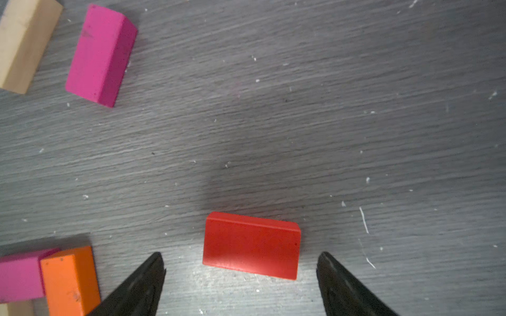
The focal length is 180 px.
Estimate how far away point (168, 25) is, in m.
0.131
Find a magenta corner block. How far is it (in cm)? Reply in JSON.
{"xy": [109, 32], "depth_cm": 12.0}
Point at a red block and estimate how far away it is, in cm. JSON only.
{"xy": [253, 245], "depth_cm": 11.0}
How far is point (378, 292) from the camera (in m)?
0.115
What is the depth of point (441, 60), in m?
0.110
